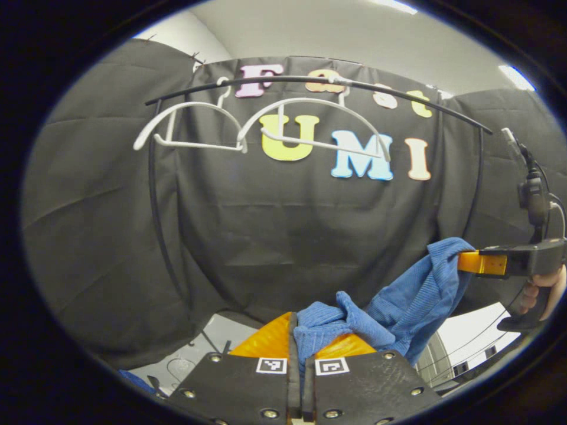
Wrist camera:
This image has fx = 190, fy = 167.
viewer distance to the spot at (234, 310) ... 112.4 centimetres
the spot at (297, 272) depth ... 102.5 centimetres
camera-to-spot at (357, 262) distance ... 101.2 centimetres
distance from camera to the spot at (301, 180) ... 95.9 centimetres
